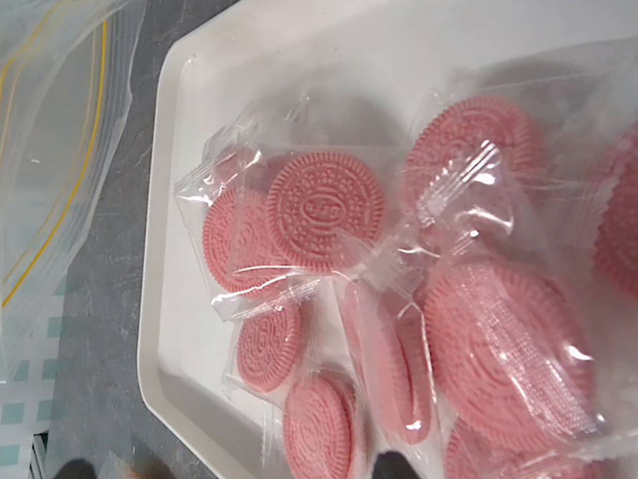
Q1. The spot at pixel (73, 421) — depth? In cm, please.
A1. Roughly 57.1 cm

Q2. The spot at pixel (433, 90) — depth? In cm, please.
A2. Roughly 19.2 cm

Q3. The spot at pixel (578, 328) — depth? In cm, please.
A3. Roughly 13.1 cm

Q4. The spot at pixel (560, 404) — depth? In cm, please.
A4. Roughly 13.5 cm

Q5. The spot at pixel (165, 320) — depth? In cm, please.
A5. Roughly 36.0 cm

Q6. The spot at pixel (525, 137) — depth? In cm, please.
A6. Roughly 14.8 cm

